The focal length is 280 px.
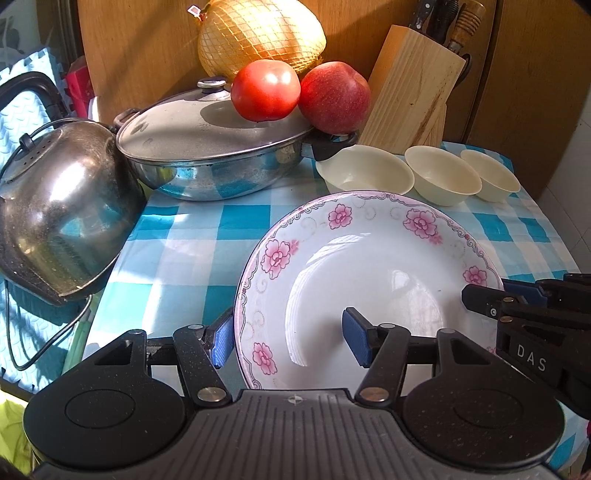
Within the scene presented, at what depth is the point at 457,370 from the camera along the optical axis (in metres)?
0.06

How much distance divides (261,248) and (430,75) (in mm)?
368

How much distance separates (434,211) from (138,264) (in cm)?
26.8

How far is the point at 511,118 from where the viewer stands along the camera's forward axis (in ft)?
1.31

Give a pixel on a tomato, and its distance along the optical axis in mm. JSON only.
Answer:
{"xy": [266, 91], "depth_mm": 220}

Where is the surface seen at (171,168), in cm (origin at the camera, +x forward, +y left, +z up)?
(23.9, 11.9, 7.8)

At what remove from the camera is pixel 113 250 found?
289mm

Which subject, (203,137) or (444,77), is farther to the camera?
(444,77)

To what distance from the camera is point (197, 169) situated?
0.24m

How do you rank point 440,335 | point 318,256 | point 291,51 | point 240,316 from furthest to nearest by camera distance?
point 291,51 > point 318,256 > point 240,316 > point 440,335

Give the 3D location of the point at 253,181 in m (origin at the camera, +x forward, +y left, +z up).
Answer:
(0.283, 0.044, 0.071)

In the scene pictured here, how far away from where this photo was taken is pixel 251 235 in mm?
278

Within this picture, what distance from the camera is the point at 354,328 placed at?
126 mm

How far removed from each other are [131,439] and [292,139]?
267mm

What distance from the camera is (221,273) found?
9.66 inches

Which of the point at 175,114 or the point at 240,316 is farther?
the point at 175,114

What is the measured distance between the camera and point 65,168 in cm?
21.1

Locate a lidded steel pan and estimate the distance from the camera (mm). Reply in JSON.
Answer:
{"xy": [214, 148], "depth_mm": 237}

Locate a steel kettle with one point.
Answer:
(55,199)

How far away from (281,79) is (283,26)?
92 millimetres

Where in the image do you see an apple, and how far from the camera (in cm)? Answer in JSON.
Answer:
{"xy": [334, 98], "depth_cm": 23.6}
